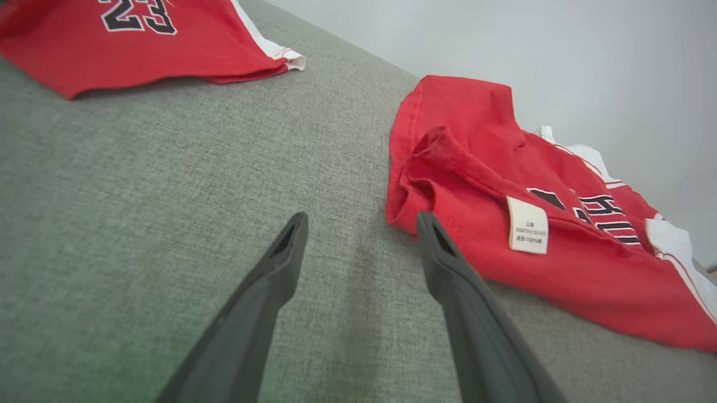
Estimate the distance between the camera and the surface at [124, 81]. In meters, please. A rough figure will do. 0.12m
Along the optical axis, what's the offset from the surface at [571, 309] to the surface at [276, 26] in meters? A rough figure will do. 0.08m
Range to the surface at [139, 115] in meters? A rough figure will do. 0.12m
Calculate the distance from the surface at [571, 309] to the surface at [276, 26]. In meters, please. A rough figure will do. 0.33m
So how far away from us is the surface at [432, 372] in this picture in meters? A rough figure will do. 0.11m
